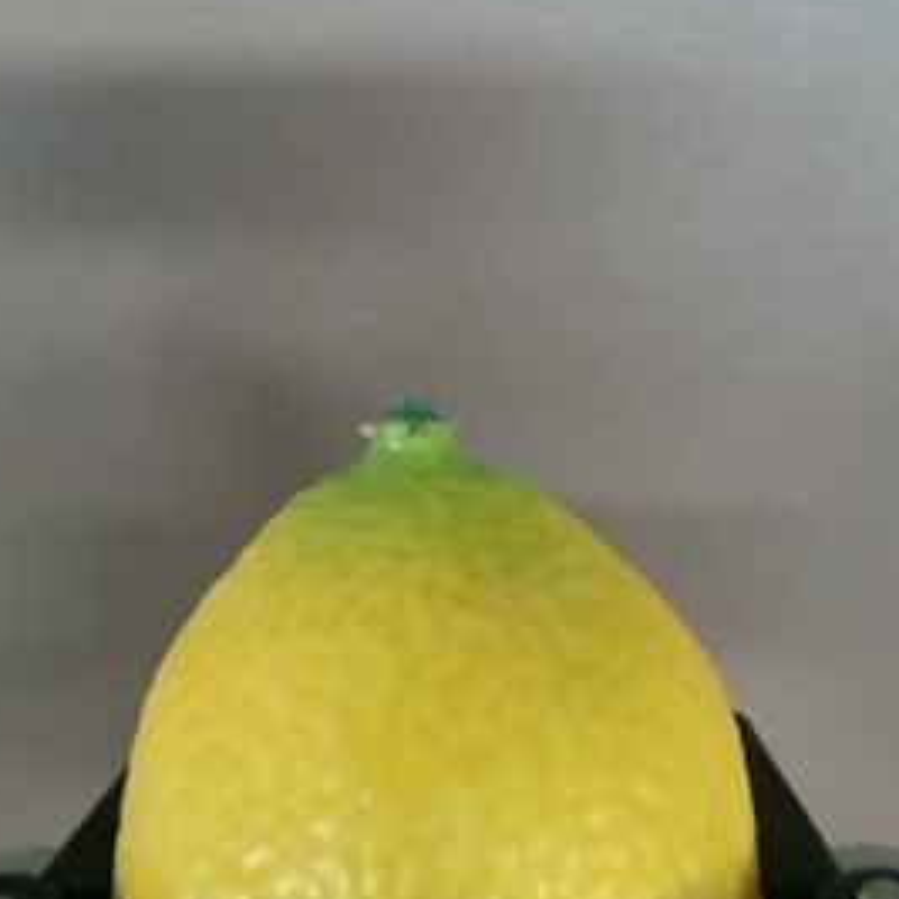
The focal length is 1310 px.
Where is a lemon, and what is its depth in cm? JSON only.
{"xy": [439, 829], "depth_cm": 10.1}
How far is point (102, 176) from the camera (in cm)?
23.0
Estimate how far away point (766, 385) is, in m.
0.24
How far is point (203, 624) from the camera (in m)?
0.12
